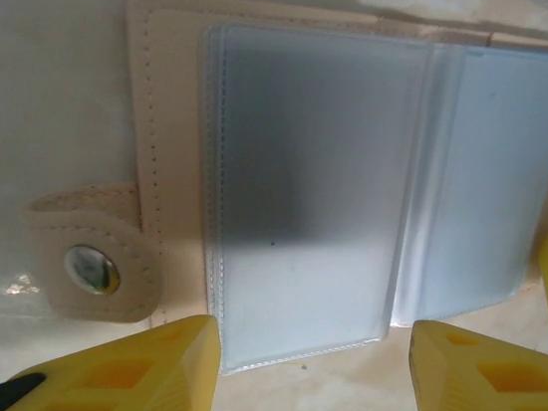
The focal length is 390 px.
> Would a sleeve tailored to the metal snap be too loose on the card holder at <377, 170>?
No.
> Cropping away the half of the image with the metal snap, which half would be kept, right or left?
Right.
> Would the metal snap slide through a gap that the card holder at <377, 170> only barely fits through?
Yes.
